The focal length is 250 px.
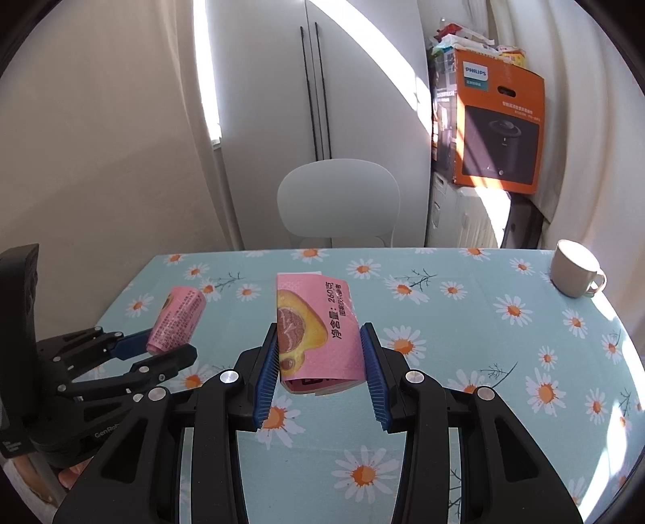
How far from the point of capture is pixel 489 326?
255 mm

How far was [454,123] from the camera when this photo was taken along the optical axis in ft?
2.19

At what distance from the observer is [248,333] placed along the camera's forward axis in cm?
30.0

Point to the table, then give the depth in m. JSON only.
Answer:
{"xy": [444, 323], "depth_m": 0.276}

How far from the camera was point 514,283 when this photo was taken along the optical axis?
30.7cm

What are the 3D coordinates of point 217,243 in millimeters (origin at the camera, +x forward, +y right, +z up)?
(807, -342, 90)

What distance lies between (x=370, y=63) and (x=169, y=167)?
2.867ft

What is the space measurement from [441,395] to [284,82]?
1.17m

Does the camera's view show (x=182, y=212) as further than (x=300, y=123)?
No

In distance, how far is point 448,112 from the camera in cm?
69.9

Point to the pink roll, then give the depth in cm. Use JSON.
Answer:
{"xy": [177, 319], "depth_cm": 16.4}

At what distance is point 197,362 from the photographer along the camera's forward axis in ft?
0.87

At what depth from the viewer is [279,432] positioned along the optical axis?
0.19 m

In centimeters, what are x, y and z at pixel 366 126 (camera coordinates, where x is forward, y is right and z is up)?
(92.4, 21.4, 61.3)

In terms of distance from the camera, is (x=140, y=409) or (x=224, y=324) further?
(x=224, y=324)

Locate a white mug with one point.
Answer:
(575, 274)

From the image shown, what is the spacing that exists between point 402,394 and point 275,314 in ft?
0.88

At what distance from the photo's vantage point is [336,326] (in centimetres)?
11.7

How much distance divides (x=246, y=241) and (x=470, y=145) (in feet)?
3.90

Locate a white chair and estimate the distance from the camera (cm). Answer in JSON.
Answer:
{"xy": [339, 202], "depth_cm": 79.4}

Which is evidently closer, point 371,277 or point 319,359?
point 319,359
